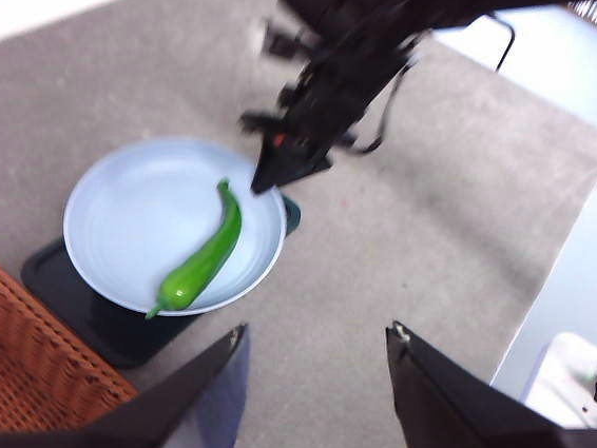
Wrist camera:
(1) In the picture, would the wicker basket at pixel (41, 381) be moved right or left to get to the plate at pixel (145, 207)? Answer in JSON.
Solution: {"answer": "right"}
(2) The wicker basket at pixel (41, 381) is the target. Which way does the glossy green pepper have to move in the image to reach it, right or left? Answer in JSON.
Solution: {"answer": "left"}
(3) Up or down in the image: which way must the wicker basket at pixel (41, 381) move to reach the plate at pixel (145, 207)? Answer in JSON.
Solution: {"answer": "up"}
